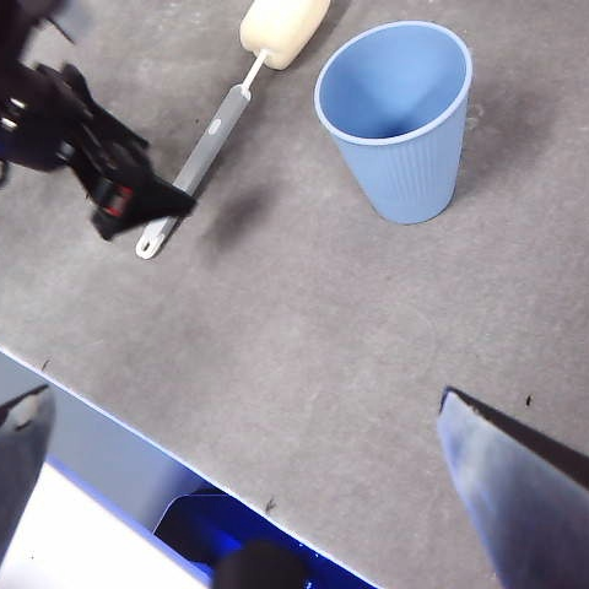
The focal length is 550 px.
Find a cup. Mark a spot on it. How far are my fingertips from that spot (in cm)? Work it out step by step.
Where the fingertips would meet: pixel (249, 399), depth ≈ 13.4 cm
Cup: pixel (392, 92), depth ≈ 34.9 cm
Ahead = object depth - fingertip depth = 34.9 - 13.4 = 21.5 cm
Right of the fingertips ≈ 8.9 cm
Down from the fingertips ≈ -15.2 cm
Straight-line distance = √(ahead² + right² + down²) = √(21.5² + 8.9² + (-15.2)²) = 27.8 cm
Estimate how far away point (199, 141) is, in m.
0.46
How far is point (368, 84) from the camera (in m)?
0.34
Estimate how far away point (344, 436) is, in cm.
34.2
